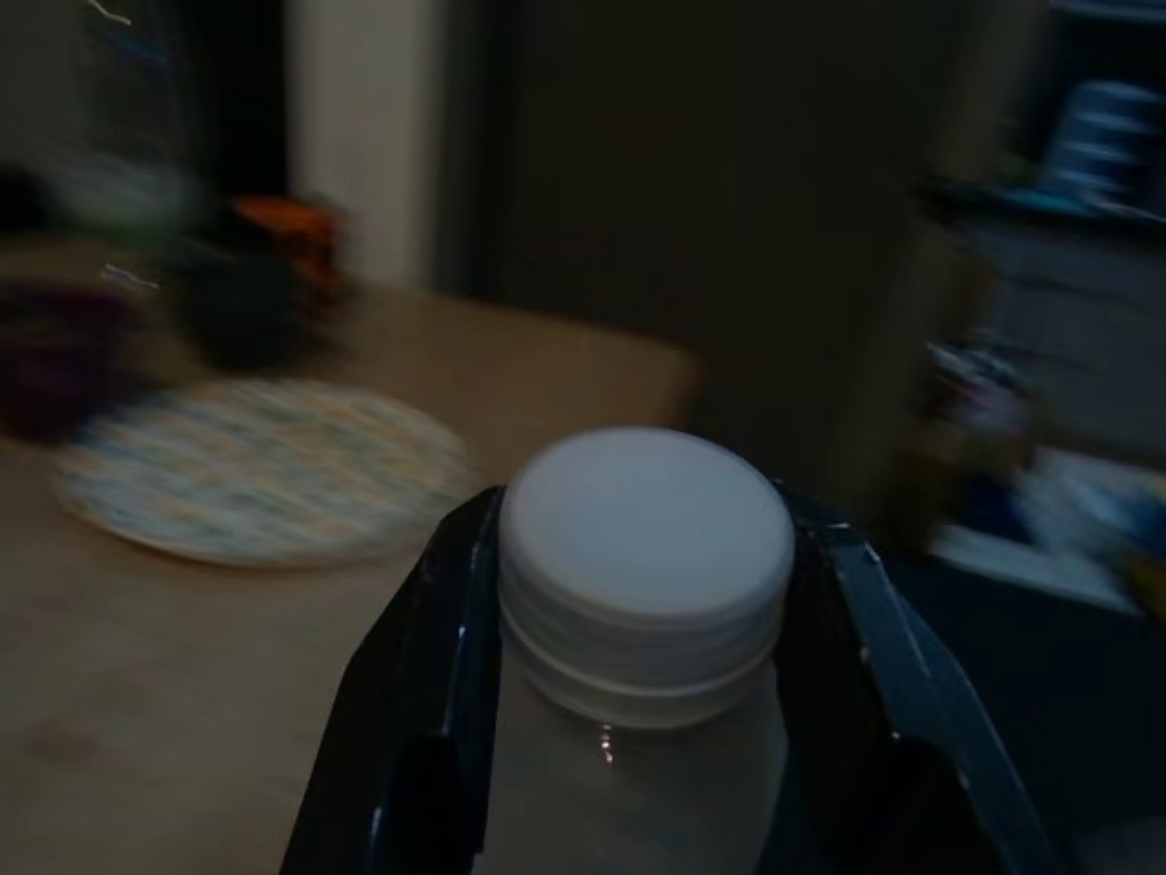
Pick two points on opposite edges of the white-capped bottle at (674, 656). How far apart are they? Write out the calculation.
Actual span ≈ 2.9 cm
Edge pixels: (507, 646), (769, 662)
Span in the image = √((769 − 507)² + (662 − 646)²) = 262 px
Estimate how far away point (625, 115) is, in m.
0.87
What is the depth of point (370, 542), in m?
0.32
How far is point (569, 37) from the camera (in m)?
0.86
